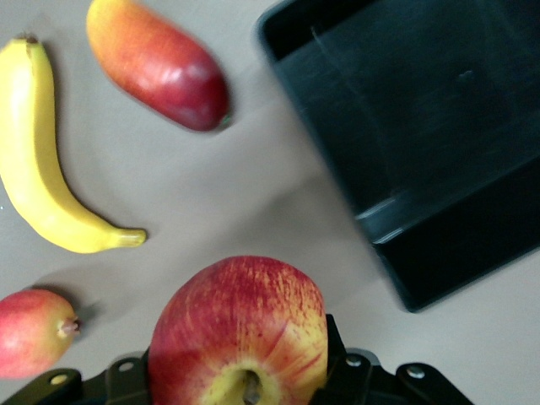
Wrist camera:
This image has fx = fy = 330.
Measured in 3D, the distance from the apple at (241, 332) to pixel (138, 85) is 8.1 in.
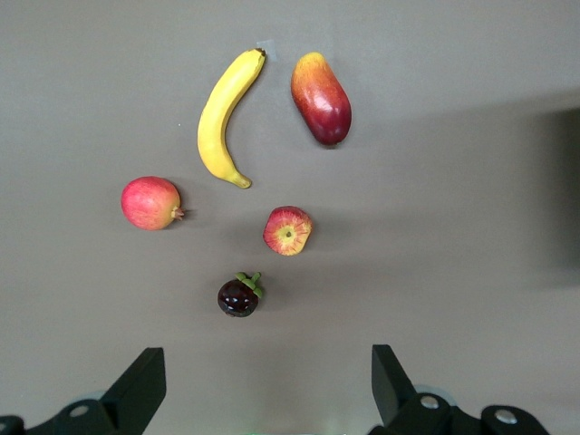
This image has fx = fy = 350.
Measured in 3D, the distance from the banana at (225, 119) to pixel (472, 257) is 16.8 in.
